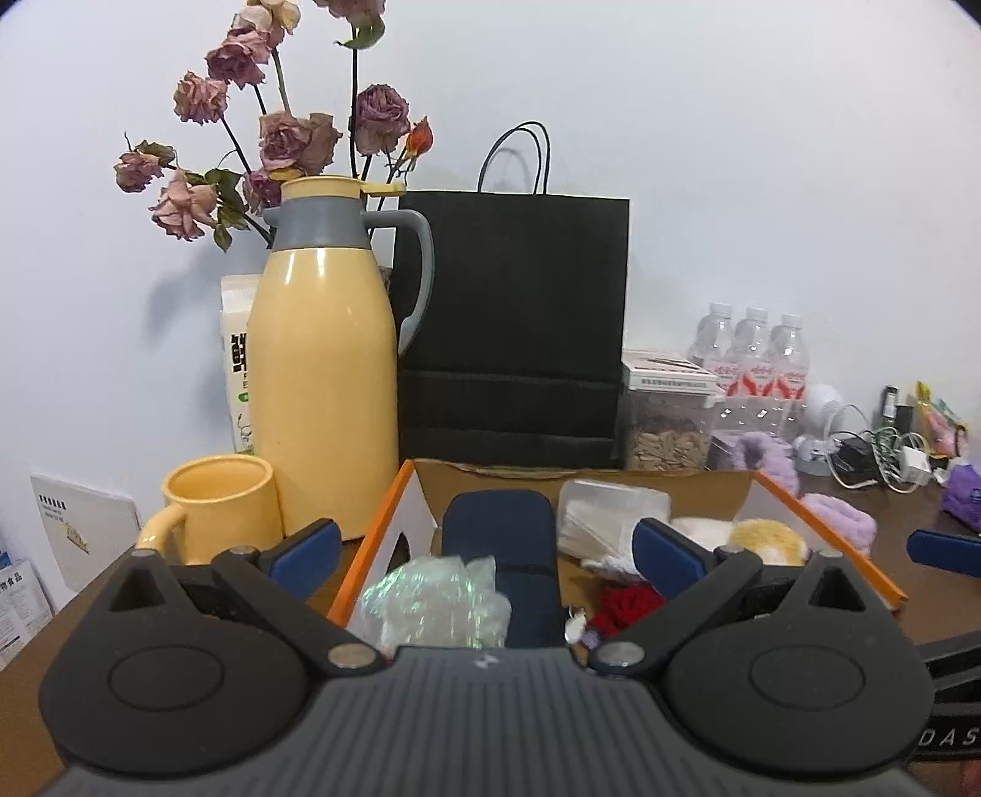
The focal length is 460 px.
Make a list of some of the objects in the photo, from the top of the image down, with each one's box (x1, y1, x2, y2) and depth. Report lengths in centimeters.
- dried pink rose: [174, 71, 227, 124], 33.3 cm
- dried pink rose: [354, 85, 410, 156], 35.0 cm
- dried pink rose: [259, 111, 311, 171], 33.1 cm
- dried pink rose: [297, 113, 342, 175], 36.0 cm
- dried pink rose: [114, 151, 162, 193], 36.1 cm
- dried pink rose: [149, 168, 218, 241], 33.1 cm
- dried pink rose: [243, 169, 281, 213], 36.4 cm
- yellow thermos jug: [246, 176, 434, 540], 34.0 cm
- black paper bag: [390, 191, 629, 468], 49.0 cm
- white milk carton: [221, 275, 260, 453], 42.0 cm
- clear plastic water bottle: [687, 303, 738, 391], 55.9 cm
- clear plastic water bottle: [727, 308, 773, 397], 56.0 cm
- clear plastic water bottle: [767, 315, 810, 440], 55.2 cm
- clear plastic container: [618, 389, 723, 471], 48.9 cm
- yellow mug: [135, 454, 284, 565], 27.8 cm
- orange cardboard box: [327, 460, 907, 635], 32.7 cm
- iridescent plastic bag: [358, 557, 511, 656], 18.6 cm

